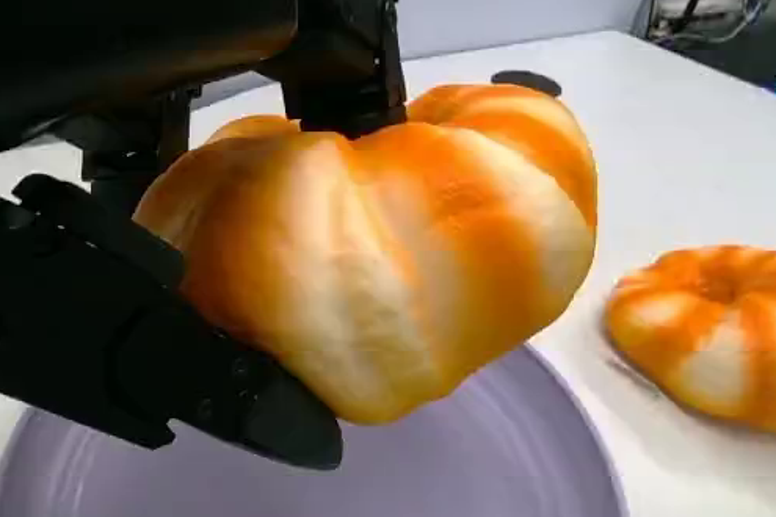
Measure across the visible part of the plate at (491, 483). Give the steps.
Physical size: about 19.5 cm
Opposite edges: (2, 462), (607, 462)
Apparent size = 607 - 2 = 605 px
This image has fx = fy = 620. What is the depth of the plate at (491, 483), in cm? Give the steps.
Distance = focal length * physical size / apparent size = 620 * 19.5 / 605 = 20.0 cm
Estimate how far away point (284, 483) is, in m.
0.214
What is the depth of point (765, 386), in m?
0.216
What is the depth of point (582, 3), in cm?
53.5
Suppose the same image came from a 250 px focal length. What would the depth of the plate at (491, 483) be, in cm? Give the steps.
Distance = focal length * physical size / apparent size = 250 * 19.5 / 605 = 8.1 cm
